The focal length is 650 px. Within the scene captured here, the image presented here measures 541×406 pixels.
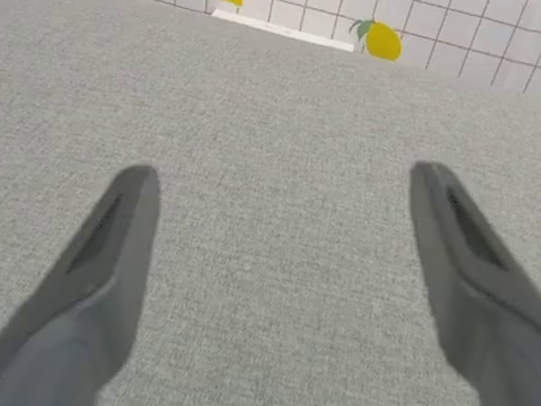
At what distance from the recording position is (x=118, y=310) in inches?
3.37

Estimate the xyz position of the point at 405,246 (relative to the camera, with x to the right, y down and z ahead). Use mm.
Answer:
(55, 17, 269)

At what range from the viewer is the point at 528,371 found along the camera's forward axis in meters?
0.073

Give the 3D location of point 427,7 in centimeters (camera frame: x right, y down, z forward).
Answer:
(21.8, -27.4, 87.5)

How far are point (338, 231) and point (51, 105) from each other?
15.4 cm

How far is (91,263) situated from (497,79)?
912 mm

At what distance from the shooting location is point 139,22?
404 mm

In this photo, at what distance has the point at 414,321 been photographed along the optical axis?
24.1cm

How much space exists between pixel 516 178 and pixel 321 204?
111 mm

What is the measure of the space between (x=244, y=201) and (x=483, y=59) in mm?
734

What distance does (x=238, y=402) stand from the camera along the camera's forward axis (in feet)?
0.676

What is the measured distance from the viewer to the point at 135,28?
39.6cm

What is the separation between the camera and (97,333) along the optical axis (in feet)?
0.269

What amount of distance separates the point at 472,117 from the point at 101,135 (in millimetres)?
210

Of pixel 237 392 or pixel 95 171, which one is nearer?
pixel 237 392

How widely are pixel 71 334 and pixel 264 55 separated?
33.1cm

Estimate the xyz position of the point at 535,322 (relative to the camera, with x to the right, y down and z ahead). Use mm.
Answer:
(31, 14, 77)

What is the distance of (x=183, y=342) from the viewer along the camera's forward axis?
219 mm

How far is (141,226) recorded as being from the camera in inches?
3.83
